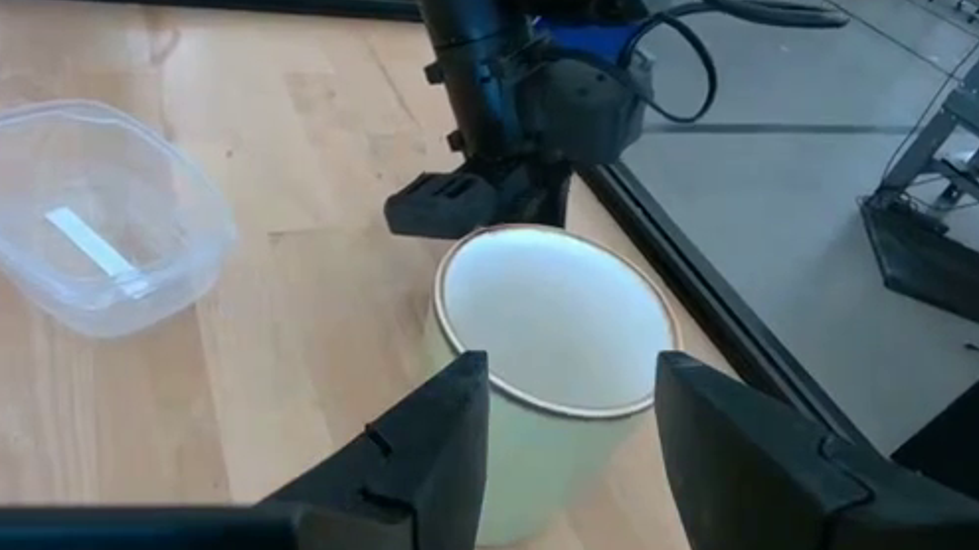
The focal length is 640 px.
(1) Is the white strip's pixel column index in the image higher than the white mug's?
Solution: No.
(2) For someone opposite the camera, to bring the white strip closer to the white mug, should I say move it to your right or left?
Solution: Left.
